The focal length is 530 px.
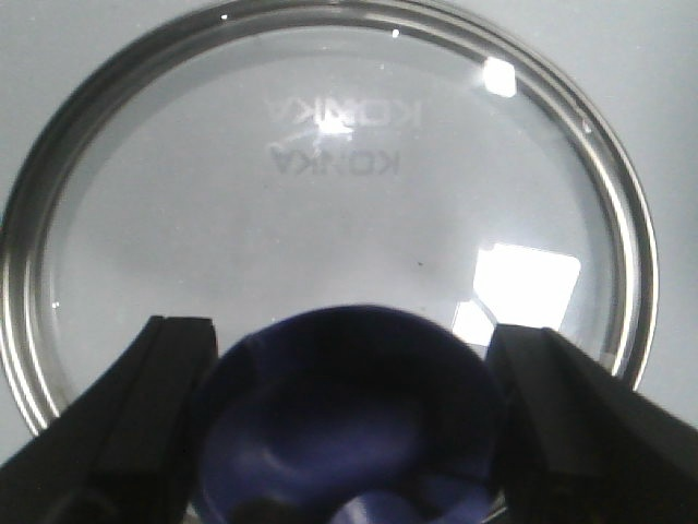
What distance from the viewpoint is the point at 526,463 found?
84 millimetres

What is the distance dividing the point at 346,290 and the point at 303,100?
2.10 inches

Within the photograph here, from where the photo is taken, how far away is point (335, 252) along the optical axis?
149 mm

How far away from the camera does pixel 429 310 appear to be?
155mm

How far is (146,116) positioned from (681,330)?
16.2 cm

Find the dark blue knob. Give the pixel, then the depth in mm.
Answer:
(350, 426), 94 mm

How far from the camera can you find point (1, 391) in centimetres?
15.6

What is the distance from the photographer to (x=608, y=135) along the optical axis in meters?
0.138

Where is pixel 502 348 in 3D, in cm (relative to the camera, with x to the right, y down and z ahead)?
(2.9, 2.1, 10.3)

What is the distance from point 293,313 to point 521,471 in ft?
0.265

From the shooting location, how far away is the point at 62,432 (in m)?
0.076

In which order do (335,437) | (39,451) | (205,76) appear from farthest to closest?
(205,76), (335,437), (39,451)

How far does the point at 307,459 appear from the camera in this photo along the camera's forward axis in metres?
0.093

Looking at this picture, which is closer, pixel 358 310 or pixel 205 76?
pixel 358 310

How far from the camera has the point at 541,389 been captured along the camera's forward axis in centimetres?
9.1

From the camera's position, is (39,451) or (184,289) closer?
(39,451)

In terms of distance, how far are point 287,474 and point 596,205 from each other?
0.356 feet

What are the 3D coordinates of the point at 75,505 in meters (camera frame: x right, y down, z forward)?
(-0.035, 0.034, 0.068)
